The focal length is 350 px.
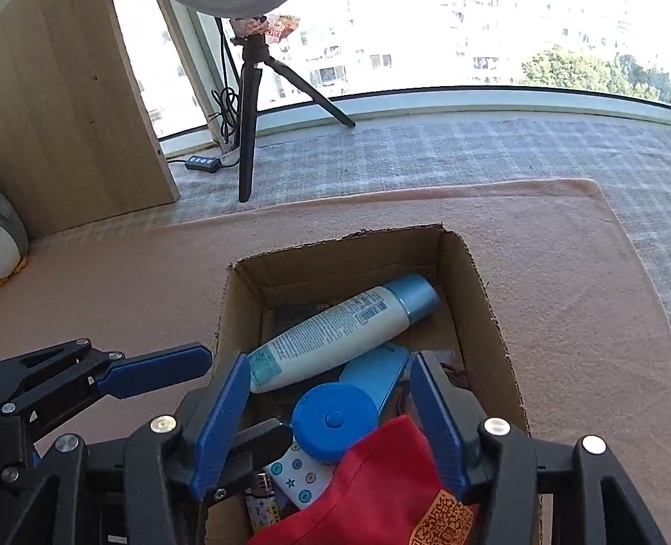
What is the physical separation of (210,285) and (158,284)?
7.1 centimetres

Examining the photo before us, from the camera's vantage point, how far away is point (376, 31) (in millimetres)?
410

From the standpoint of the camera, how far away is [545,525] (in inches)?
5.97

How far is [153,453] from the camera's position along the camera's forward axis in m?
0.063

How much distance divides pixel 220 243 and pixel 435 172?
0.841 feet

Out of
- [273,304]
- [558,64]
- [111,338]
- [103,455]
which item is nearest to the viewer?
[103,455]

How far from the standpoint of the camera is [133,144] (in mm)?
379

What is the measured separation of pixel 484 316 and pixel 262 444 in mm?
151

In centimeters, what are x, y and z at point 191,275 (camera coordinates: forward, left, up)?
(34.4, 15.1, -0.4)

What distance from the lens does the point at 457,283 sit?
0.240m

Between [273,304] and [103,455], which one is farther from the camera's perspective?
[273,304]

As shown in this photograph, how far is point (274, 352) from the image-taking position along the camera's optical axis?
0.727 feet

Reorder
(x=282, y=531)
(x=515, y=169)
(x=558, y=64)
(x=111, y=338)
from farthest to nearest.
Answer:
(x=558, y=64) → (x=515, y=169) → (x=111, y=338) → (x=282, y=531)

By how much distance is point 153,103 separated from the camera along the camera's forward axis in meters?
0.485

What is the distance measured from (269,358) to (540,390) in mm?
195

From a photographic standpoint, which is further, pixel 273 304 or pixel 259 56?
pixel 259 56

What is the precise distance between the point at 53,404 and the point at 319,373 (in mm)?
157

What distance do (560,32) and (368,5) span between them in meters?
0.308

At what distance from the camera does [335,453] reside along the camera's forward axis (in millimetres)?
175

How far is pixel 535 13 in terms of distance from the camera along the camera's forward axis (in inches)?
13.63

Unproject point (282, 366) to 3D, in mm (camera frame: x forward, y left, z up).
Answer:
(212, 33, -60)

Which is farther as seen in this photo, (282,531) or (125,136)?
(125,136)

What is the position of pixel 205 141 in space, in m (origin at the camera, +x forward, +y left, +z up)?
(0.508, 0.211, 0.213)
